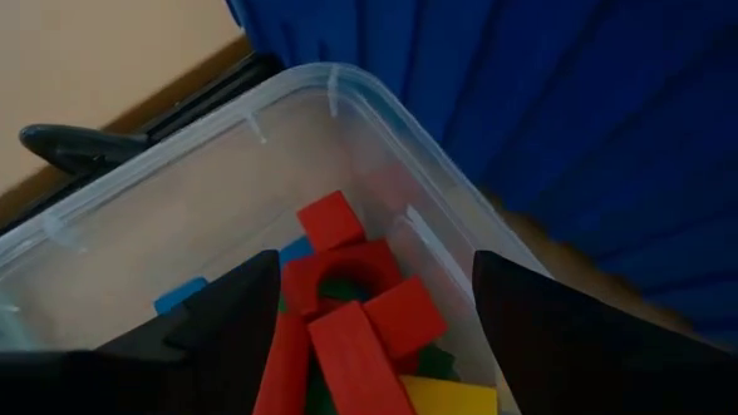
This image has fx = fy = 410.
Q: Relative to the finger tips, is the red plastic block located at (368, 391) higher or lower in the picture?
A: lower
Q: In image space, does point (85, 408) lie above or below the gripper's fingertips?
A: below
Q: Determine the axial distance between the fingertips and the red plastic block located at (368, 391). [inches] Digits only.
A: 1.6
